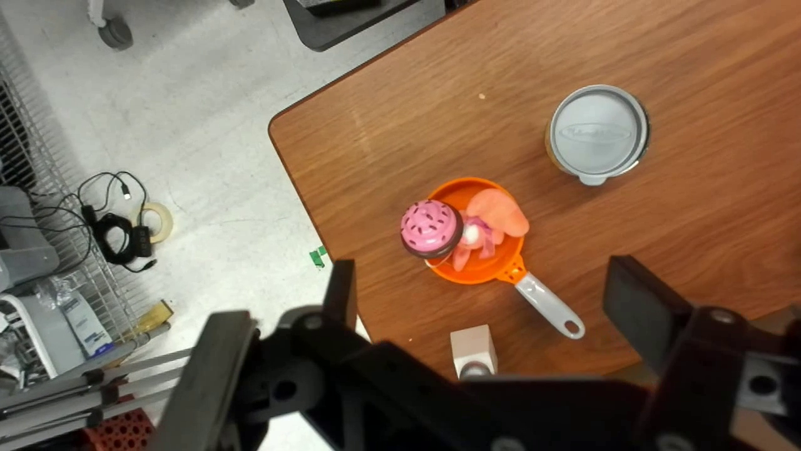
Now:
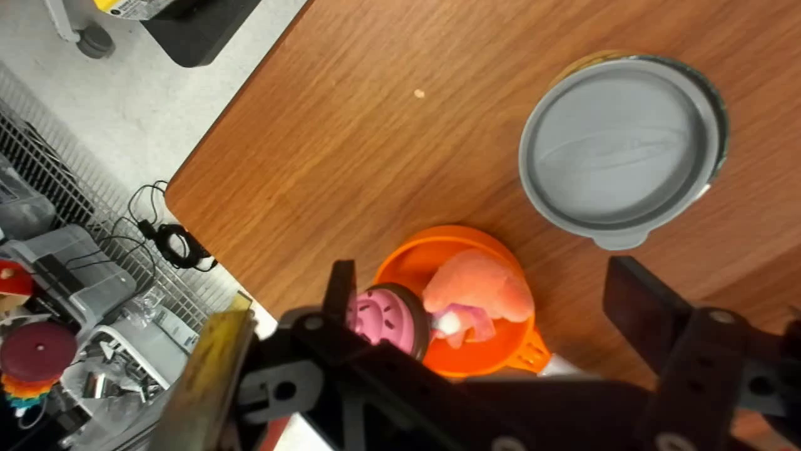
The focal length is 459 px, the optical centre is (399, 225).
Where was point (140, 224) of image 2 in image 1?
[84, 208]
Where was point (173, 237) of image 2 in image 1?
[114, 229]
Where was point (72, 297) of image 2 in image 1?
out of view
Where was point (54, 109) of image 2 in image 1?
[41, 78]
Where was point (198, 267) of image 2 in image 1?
[128, 266]
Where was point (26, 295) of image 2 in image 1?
out of view
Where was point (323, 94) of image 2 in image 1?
[420, 81]
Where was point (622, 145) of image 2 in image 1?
[601, 131]
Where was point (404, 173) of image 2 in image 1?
[457, 143]
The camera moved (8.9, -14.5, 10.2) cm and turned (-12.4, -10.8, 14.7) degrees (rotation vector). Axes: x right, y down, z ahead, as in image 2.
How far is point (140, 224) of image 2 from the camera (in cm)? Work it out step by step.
In image 1: (84, 208)
Lens distortion: small
Without the rotation = (84, 208) rotated by (12.4, 10.8, -14.7) degrees = (188, 178)
Parallax in x = 188 - 140 = 48 px
Pixels from centre = 188 - 399 = -211 px
Depth = (focal length × move right - pixels from centre × move ahead) / parallax = (459 × 8.9 - (-211) × 10.2) / 48 = (4085.1 - (-2152.2)) / 48 = 6237.3 / 48 = 129.9 cm
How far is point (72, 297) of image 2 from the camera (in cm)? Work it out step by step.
In image 1: out of view, so can't triangulate
Estimated depth ≈ 109.5 cm
